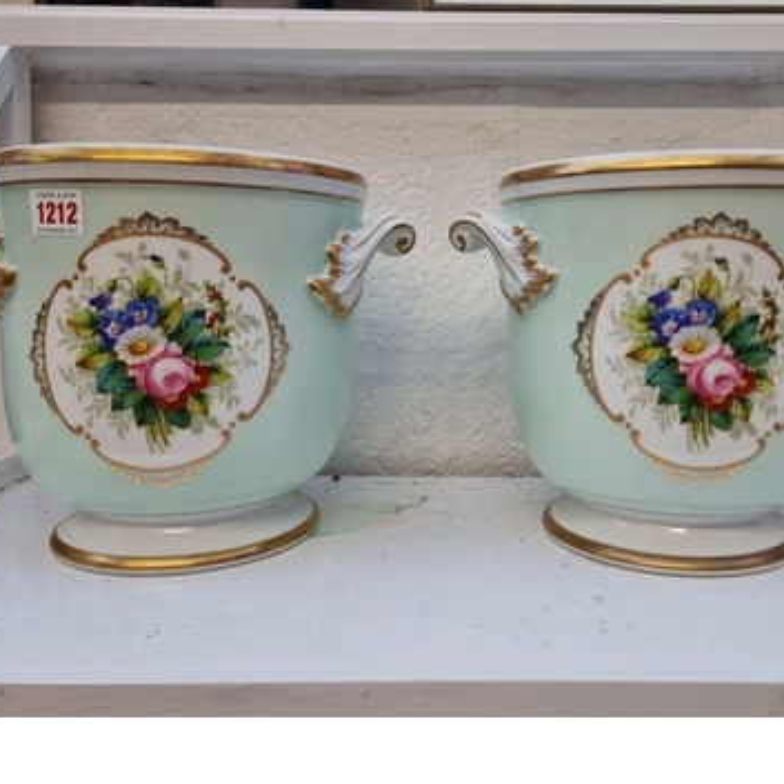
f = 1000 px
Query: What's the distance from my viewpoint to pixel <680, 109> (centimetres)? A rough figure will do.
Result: ~77 centimetres.
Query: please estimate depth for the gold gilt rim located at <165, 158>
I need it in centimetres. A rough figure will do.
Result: ~54 centimetres.
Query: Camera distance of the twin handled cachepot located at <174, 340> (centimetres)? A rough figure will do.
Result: ~55 centimetres.
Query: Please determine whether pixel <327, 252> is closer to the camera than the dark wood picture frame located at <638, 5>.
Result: Yep.
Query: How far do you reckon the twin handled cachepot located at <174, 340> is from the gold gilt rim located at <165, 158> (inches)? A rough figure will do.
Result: ~4 inches.
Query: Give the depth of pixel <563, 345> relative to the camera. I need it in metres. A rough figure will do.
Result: ~0.57 metres.
